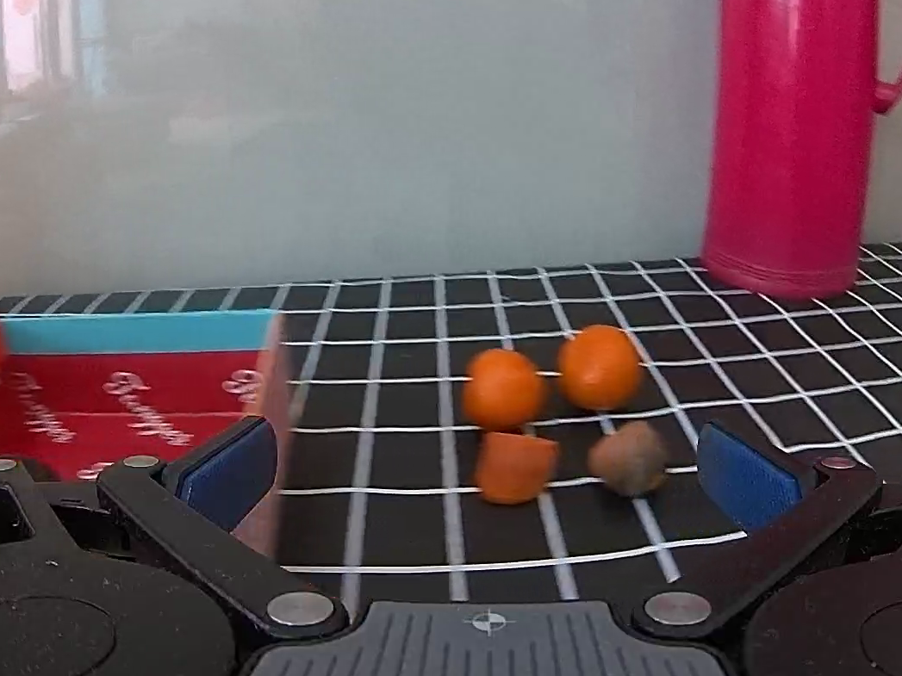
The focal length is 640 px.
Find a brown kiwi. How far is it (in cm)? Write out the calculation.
Location: (629, 455)
Endpoints: (600, 479), (664, 442)
Apparent span = sqrt((664 - 600)^2 + (479 - 442)^2) = 74 px
True span ≈ 3.0 cm
Distance = focal length * true span / apparent span = 640 * 3.0 / 74 = 25.9 cm
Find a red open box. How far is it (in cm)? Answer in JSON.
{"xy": [86, 415], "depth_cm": 29.4}
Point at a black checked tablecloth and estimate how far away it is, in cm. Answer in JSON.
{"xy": [879, 363], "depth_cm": 34.7}
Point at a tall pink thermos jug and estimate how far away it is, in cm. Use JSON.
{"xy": [801, 53], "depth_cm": 39.5}
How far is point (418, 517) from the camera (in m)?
0.25
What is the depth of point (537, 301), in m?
0.45
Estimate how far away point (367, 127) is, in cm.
48.7
